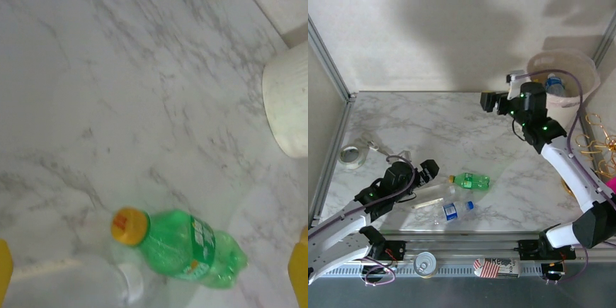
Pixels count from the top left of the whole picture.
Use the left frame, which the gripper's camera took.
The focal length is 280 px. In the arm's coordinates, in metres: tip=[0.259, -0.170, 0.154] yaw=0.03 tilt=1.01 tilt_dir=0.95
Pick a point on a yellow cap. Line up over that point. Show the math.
Yellow cap: pixel (130, 226)
Going straight down, the gripper lands at: (9, 240)
Gap right in the image: about 0.076 m
Gap up in the image: about 0.012 m
Image right, in the arm's axes = (cos(yaw), sin(yaw)) = (cos(0.03), sin(0.03)) = (1.000, 0.030)
Image up, in the arm's axes = (-sin(yaw), cos(yaw)) = (-0.030, 1.000)
Move = gap right * image right + gap up * image up = 0.076 * (1.000, 0.030) + 0.012 * (-0.030, 1.000) = (0.076, 0.014) m
Goal = tip + move = (0.259, -0.170) + (0.076, 0.014) = (0.335, -0.156) m
Length of the move = sqrt(0.076^2 + 0.014^2) = 0.077 m
Lined up before moving (within 0.02 m)? 0.077 >= 0.02, so no
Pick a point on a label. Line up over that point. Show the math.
Label: pixel (203, 245)
Going straight down, the gripper lands at: (9, 240)
Gap right in the image: about 0.146 m
Gap up in the image: about -0.003 m
Image right, in the arm's axes = (cos(yaw), sin(yaw)) = (cos(0.03), sin(0.03)) = (1.000, 0.030)
Image up, in the arm's axes = (-sin(yaw), cos(yaw)) = (-0.030, 1.000)
Move = gap right * image right + gap up * image up = 0.146 * (1.000, 0.030) + (-0.003) * (-0.030, 1.000) = (0.146, 0.001) m
Goal = tip + move = (0.259, -0.170) + (0.146, 0.001) = (0.405, -0.169) m
Length of the move = sqrt(0.146^2 + 0.001^2) = 0.146 m
Lined up before moving (within 0.02 m)? 0.146 >= 0.02, so no
